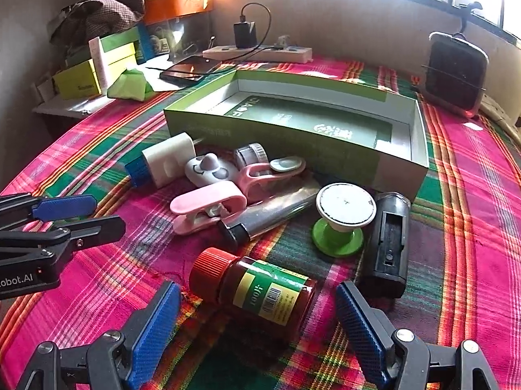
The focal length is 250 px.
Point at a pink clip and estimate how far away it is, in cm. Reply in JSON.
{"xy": [221, 199], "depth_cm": 15.3}
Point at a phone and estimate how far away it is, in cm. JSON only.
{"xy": [190, 70], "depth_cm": 39.6}
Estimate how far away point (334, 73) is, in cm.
39.4
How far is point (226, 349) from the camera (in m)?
0.113
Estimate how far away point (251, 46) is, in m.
0.489
